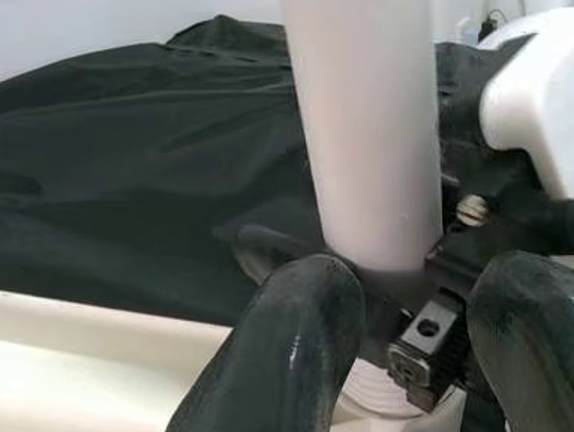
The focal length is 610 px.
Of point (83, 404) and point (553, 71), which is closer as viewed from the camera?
point (553, 71)

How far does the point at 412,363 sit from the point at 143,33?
1.778 ft

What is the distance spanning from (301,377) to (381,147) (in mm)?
83

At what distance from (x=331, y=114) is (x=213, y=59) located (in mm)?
566

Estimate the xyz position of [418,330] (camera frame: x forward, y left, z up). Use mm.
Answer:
(146, -33, -28)

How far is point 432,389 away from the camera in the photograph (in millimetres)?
148

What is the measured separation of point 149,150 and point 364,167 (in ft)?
1.27

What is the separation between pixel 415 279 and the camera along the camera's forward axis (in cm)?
15.9

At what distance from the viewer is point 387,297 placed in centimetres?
16.3

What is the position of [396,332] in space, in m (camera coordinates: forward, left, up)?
(0.161, -0.030, -0.032)

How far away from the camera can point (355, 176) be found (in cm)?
14.5

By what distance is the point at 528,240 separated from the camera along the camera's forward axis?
0.432ft

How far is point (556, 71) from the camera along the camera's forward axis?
126mm

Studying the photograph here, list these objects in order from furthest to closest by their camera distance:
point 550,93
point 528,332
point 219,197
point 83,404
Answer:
point 219,197 → point 83,404 → point 550,93 → point 528,332

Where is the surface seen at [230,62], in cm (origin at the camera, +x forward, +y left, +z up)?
(67.5, 6.0, 16.6)

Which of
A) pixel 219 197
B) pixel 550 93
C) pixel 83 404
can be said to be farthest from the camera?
pixel 219 197

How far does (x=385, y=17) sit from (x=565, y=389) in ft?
0.30

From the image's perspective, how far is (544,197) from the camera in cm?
13.0

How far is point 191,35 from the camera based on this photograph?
0.68 metres

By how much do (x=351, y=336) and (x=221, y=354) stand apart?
0.96 inches

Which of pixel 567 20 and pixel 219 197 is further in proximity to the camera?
pixel 219 197

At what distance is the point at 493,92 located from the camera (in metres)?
0.13

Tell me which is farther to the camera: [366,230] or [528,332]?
[366,230]
